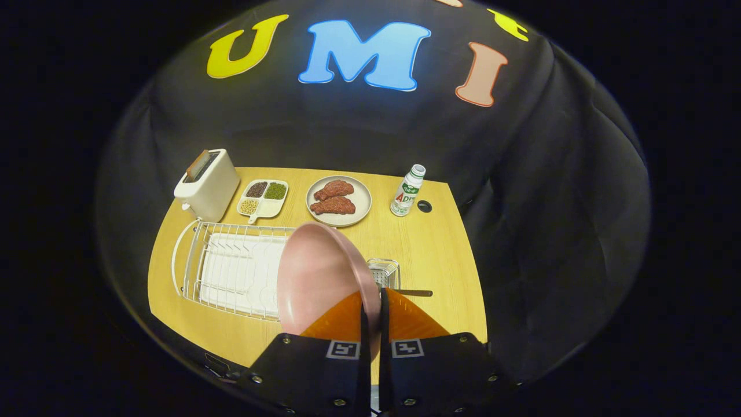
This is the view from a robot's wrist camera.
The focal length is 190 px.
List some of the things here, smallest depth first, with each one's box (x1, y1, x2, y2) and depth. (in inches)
white divided dish: [199, 233, 287, 320], 14.9 in
white dish rack: [179, 221, 401, 321], 15.0 in
white bottle: [391, 164, 425, 217], 19.9 in
white divided dish: [237, 179, 289, 224], 20.2 in
fried chicken piece: [310, 196, 356, 215], 22.1 in
fried chicken piece: [314, 180, 354, 201], 23.7 in
white round plate: [306, 175, 372, 227], 23.9 in

